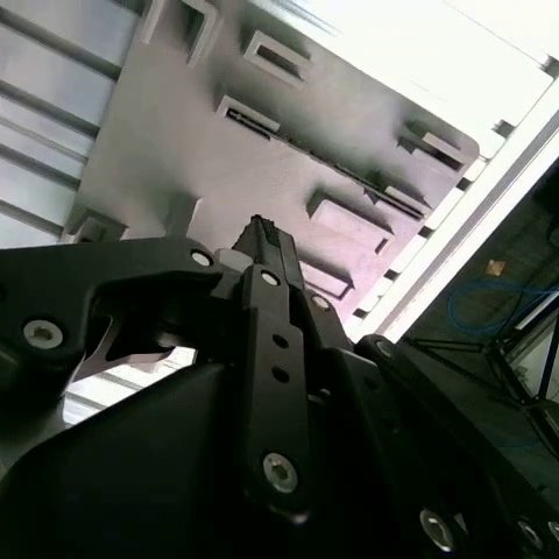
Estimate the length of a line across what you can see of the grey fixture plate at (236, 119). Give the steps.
True size ≈ 20.6 cm
Opposite edges: (113, 92), (430, 212)
Size in the image = √((430 - 113)² + (212 - 92)²) = 339 px
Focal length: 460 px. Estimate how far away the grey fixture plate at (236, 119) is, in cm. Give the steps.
Depth = focal length × true size / size in the image = 460 × 20.6 / 339 = 28.0 cm
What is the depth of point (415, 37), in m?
0.259
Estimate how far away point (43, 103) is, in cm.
28.8
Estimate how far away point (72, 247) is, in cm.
9.9
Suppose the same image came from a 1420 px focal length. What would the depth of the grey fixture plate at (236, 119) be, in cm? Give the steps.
Depth = focal length × true size / size in the image = 1420 × 20.6 / 339 = 86.3 cm
